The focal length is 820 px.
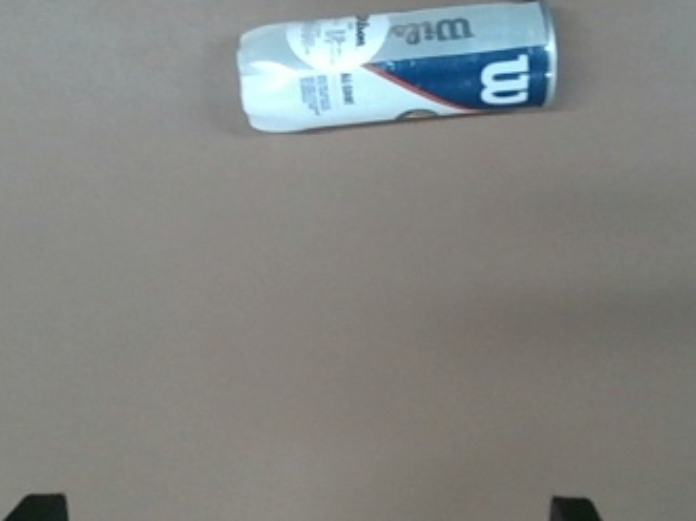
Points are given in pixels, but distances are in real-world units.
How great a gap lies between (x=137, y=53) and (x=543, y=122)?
30.9cm

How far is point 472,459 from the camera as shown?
0.659 metres

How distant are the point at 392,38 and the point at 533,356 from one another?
272 mm

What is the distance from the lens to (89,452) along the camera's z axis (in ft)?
2.206

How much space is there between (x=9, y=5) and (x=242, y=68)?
7.98 inches

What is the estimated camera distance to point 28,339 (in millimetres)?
656

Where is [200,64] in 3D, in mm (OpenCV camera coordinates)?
(-110, -148, 609)

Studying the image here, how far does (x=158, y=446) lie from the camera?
0.669 m

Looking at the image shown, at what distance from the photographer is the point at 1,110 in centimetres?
62.1

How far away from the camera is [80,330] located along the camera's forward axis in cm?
65.2

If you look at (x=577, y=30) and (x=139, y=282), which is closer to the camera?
(x=577, y=30)

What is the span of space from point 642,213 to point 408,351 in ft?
0.684

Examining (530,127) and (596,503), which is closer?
(530,127)

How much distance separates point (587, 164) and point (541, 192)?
0.040 m

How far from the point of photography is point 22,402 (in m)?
0.666

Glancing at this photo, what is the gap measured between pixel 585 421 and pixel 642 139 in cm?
22.5

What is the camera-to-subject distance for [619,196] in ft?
2.014

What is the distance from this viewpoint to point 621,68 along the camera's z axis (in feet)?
1.955

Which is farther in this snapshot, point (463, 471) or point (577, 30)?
point (463, 471)

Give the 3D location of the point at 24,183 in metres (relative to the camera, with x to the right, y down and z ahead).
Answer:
(-0.250, -0.060, 0.631)

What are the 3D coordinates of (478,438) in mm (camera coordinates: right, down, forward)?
(105, 142, 656)
